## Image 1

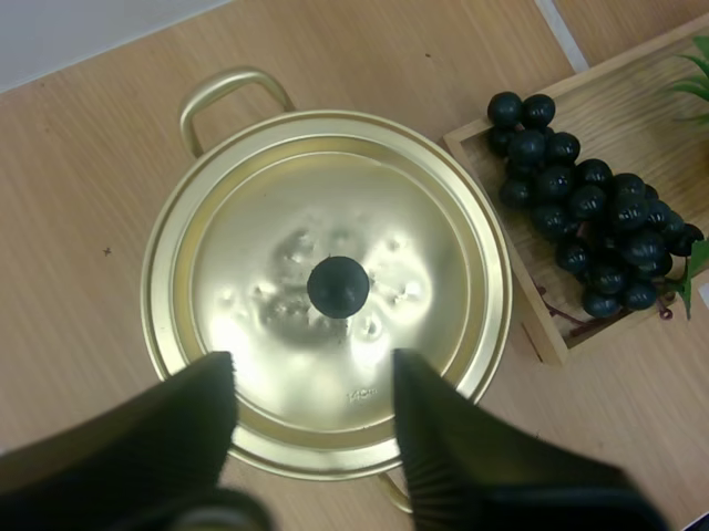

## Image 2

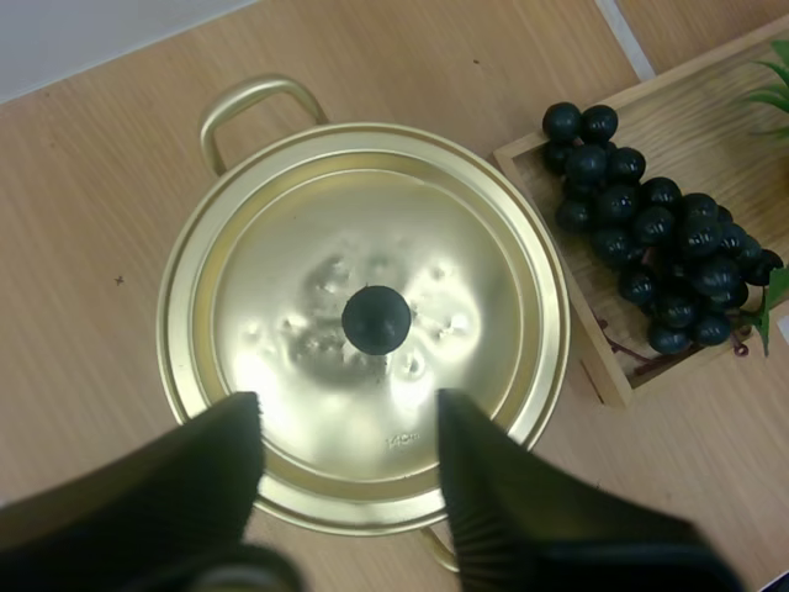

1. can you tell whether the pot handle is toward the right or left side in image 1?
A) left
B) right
A)
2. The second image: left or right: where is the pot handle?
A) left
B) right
A)
